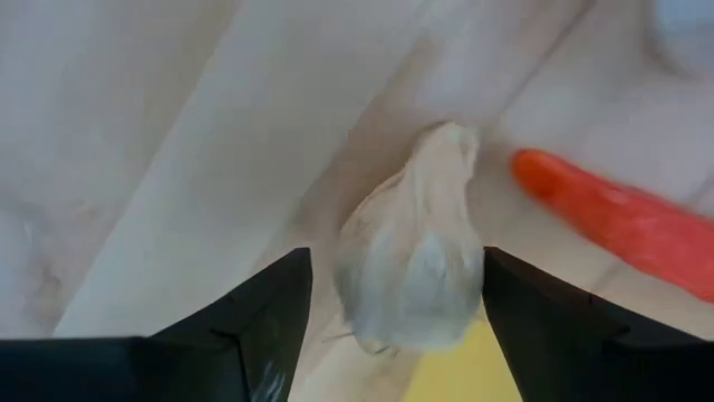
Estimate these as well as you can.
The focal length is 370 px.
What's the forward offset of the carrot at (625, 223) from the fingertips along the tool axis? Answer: About 0.5 cm.
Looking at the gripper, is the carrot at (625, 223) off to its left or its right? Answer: Right.
